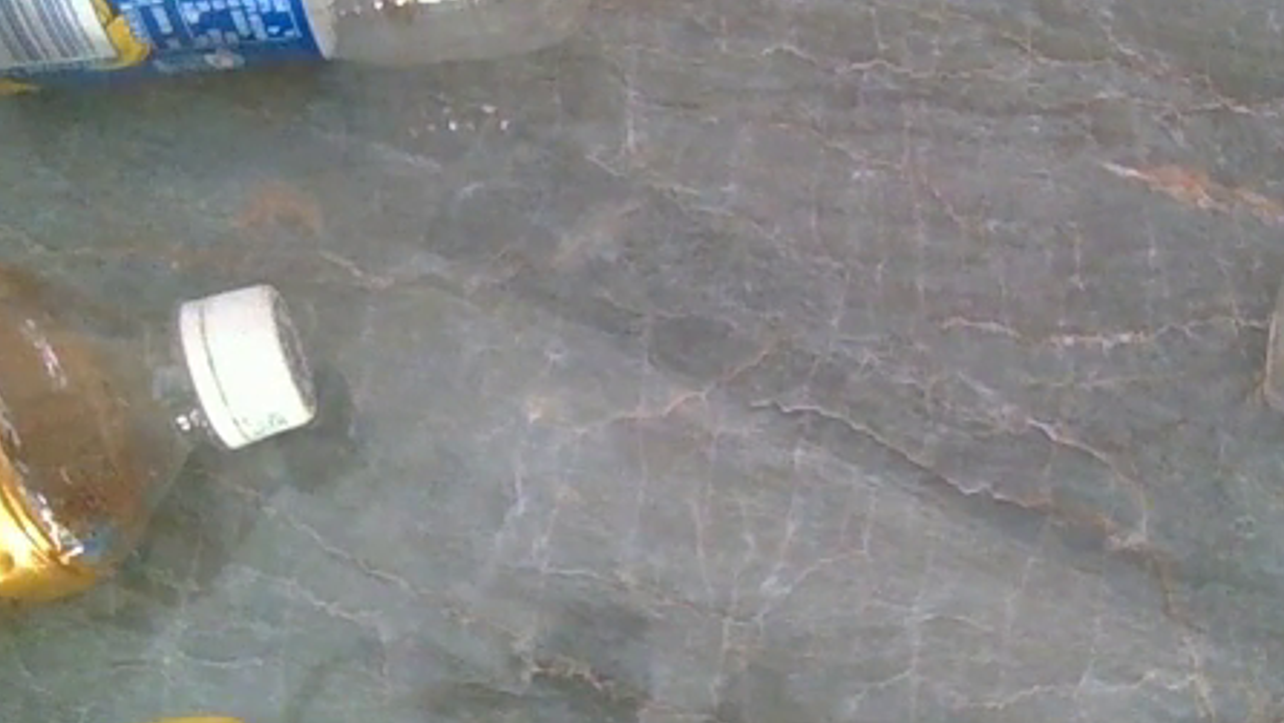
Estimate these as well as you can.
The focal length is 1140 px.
Relative to the camera, the white cap near column 243, row 352 sits at a depth of 21.6 centimeters.
End to end, the white cap near column 243, row 352 spans about 2.9 centimeters.
